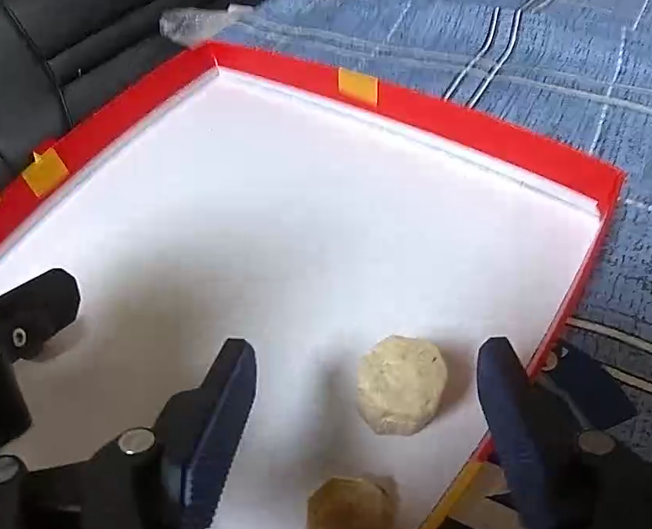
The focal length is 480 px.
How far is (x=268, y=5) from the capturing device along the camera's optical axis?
13.47 inches

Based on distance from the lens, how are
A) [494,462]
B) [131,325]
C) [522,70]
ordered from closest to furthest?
1. [494,462]
2. [131,325]
3. [522,70]

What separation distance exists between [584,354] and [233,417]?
112 millimetres

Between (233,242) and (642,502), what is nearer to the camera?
(642,502)

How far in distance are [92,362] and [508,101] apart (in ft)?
0.757

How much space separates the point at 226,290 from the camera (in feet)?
0.597

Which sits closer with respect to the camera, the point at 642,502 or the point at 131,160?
the point at 642,502

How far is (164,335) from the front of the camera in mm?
176

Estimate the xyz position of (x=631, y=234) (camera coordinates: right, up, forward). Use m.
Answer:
(0.119, 0.010, 0.162)

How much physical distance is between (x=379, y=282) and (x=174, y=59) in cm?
19.1

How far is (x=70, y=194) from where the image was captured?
24.3 cm

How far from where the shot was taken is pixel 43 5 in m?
0.758

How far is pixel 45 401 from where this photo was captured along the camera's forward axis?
0.167m

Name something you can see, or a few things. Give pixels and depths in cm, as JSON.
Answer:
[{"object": "blue plaid tablecloth", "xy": [644, 89], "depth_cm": 20.7}, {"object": "pale faceted fruit chunk", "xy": [403, 394], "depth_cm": 12.2}]

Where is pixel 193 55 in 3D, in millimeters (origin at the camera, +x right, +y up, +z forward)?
(-83, 126, 268)

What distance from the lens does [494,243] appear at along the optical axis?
0.562 feet

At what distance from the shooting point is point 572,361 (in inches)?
5.52

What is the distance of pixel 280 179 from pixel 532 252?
112mm
